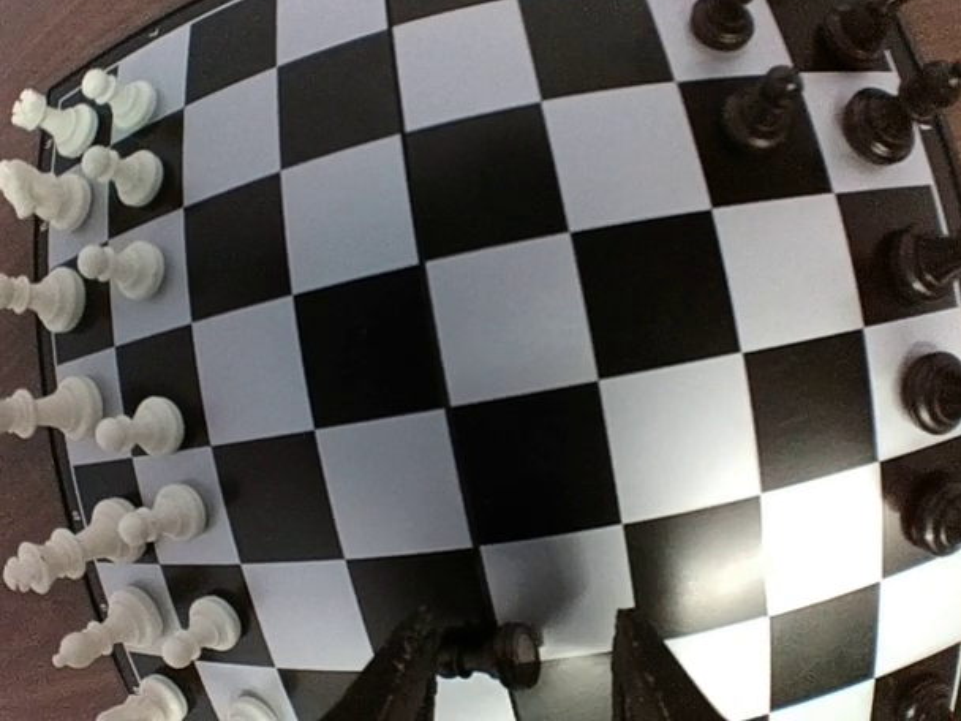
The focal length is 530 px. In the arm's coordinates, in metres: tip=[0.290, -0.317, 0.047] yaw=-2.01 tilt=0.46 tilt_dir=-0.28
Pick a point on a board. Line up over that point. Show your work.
Board: pixel (511, 350)
Spot straight below the gripper: (533, 596)
Offset right in the picture ≈ -0.004 m
Offset up in the picture ≈ 0.054 m
Picture right, in the arm's axes = (cos(yaw), sin(yaw)) = (cos(-2.01), sin(-2.01)) = (-0.425, -0.905)
Picture up, in the arm's axes = (-sin(yaw), cos(yaw)) = (0.905, -0.425)
Move = offset right × picture right + offset up × picture up = -0.004 × (-0.425, -0.905) + 0.054 × (0.905, -0.425) = (0.051, -0.019) m
Target = tip + move = (0.290, -0.317) + (0.051, -0.019) = (0.341, -0.336) m
Length of the move = √(0.051² + (-0.019)²) = 0.054 m
Lined up before moving (within 0.02 m)? 0.054 ≥ 0.02, so no
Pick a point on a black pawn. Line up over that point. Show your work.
Black pawn: pixel (721, 18)
Spot straight below the gripper: (533, 596)
Offset right in the picture ≈ 0.044 m
Offset up in the picture ≈ 0.130 m
Picture right, in the arm's axes = (cos(yaw), sin(yaw)) = (cos(-2.01), sin(-2.01)) = (-0.425, -0.905)
Picture up, in the arm's axes = (-sin(yaw), cos(yaw)) = (0.905, -0.425)
Move = offset right × picture right + offset up × picture up = 0.044 × (-0.425, -0.905) + 0.130 × (0.905, -0.425) = (0.099, -0.095) m
Target = tip + move = (0.290, -0.317) + (0.099, -0.095) = (0.389, -0.412) m
Length of the move = √(0.099² + (-0.095)²) = 0.137 m
Lined up before moving (within 0.02 m)? 0.137 ≥ 0.02, so no
